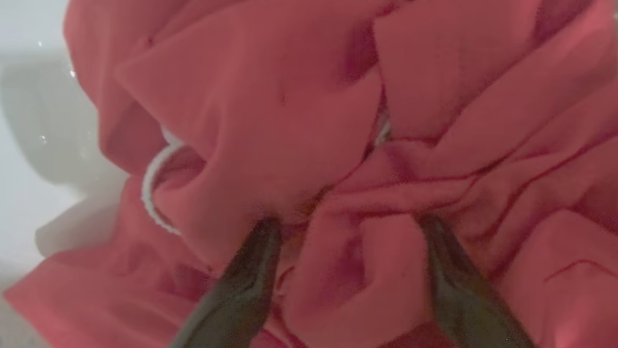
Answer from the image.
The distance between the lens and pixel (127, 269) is 5.5 inches.
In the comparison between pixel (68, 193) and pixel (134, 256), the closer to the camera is pixel (134, 256).
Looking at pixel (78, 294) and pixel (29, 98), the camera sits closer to pixel (78, 294).
